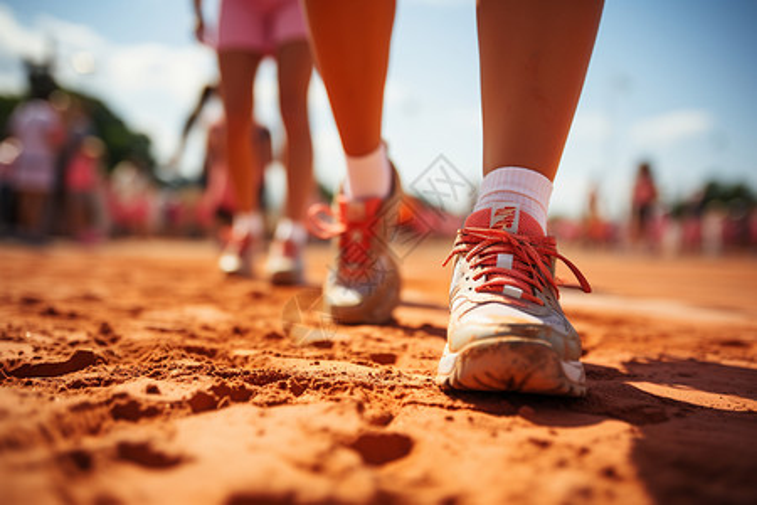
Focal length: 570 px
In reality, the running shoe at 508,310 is 0.10 meters wide.
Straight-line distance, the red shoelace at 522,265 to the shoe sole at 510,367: 0.10 meters.
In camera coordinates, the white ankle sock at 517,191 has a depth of 0.47 meters.
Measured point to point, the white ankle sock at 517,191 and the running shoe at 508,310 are 0.11 meters apart.
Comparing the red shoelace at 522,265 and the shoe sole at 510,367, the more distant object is the red shoelace.
